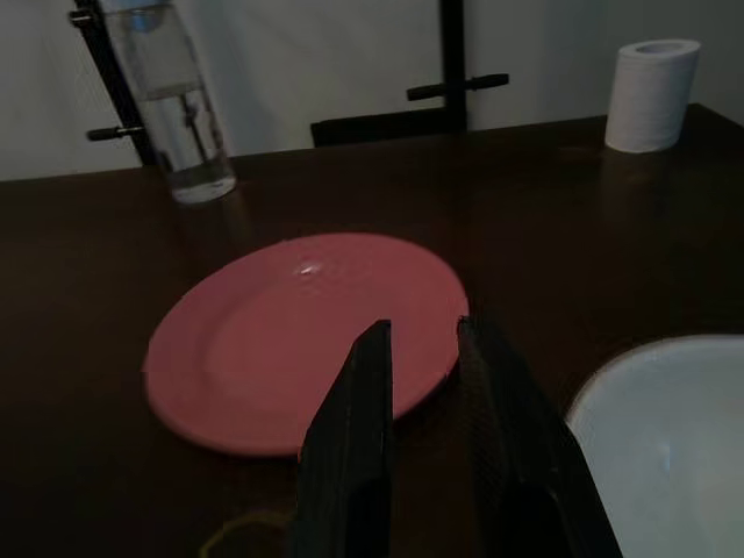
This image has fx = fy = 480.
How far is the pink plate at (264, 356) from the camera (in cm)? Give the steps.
Physical size: about 19.5 cm
Opposite edges: (149, 398), (461, 285)
Apparent size = sqrt((461 - 149)^2 + (398 - 285)^2) = 332 px
Depth = focal length * physical size / apparent size = 480 * 19.5 / 332 = 28.2 cm
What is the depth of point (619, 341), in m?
0.27
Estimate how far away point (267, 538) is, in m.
0.20
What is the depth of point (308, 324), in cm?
31.6
